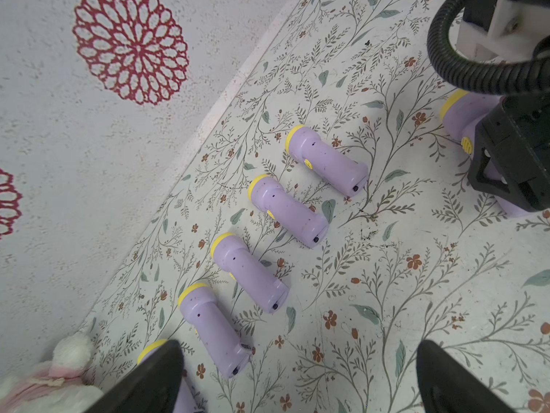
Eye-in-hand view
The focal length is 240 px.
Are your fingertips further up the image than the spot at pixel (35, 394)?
yes
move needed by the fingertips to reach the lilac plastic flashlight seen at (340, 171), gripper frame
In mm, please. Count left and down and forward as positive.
[-43, 0, 215]
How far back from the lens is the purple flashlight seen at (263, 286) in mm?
290
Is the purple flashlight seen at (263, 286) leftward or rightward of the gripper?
left
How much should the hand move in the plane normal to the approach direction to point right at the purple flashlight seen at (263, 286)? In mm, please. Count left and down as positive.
[48, 114]
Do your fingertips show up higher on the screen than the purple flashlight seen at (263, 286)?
no
